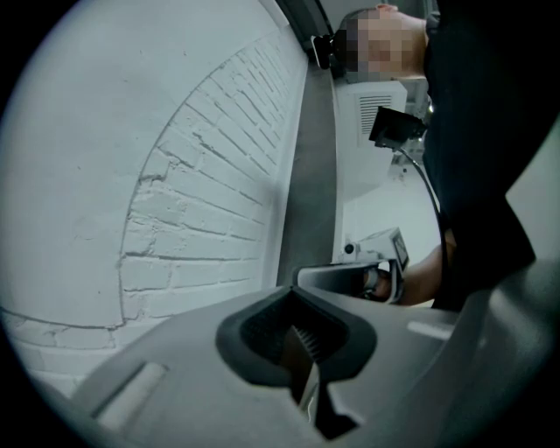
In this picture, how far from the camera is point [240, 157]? 13.6 in
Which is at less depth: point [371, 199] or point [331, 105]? point [331, 105]
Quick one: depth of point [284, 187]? 21.1 in
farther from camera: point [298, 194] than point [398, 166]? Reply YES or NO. NO
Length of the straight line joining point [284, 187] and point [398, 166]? 142.2 in
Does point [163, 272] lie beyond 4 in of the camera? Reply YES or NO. YES
